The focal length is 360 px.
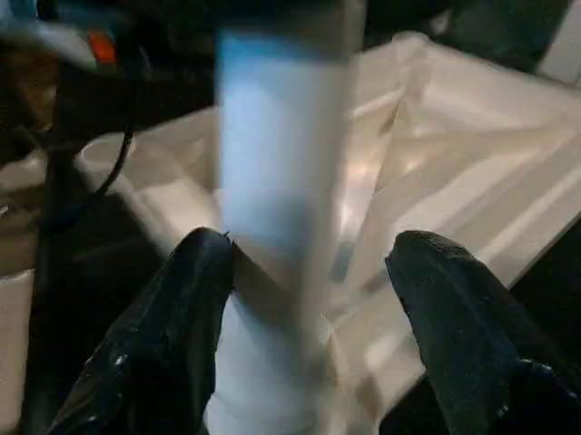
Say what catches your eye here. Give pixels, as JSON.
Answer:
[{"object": "leg", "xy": [271, 182]}]

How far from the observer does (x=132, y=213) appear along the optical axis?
32.4 cm
